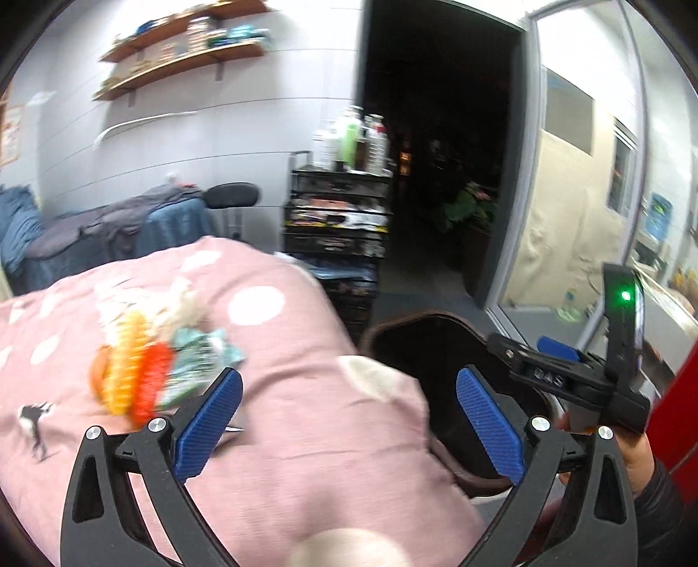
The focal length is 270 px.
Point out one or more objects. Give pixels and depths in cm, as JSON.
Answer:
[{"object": "teal wrapper", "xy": [201, 358], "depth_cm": 23.2}, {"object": "dark doorway", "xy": [441, 153], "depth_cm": 268.1}, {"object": "bin", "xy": [436, 349], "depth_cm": 47.0}, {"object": "pink spotted cover", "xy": [271, 349], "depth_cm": 25.9}]

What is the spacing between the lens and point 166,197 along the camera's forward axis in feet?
3.055

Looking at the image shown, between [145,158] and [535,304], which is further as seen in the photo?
[535,304]

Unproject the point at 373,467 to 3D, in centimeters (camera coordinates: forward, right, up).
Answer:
(15.7, 1.6, -12.1)

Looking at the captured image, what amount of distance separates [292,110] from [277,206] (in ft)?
1.738

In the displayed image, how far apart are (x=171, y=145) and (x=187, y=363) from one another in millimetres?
1585

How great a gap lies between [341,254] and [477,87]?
265.1 cm

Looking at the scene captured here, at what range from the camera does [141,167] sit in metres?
1.169

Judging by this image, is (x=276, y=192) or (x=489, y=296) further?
(x=489, y=296)

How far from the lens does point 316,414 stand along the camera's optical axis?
191 millimetres

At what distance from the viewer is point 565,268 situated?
152.0 centimetres

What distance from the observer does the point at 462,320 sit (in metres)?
0.430

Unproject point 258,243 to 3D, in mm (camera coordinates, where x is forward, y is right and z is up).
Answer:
(1459, -523, 284)

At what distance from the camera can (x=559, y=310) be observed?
65.42 inches

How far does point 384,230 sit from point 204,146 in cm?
116.1

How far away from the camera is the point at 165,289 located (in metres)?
0.330

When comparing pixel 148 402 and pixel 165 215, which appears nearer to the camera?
pixel 148 402

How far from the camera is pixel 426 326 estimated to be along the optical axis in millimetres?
451
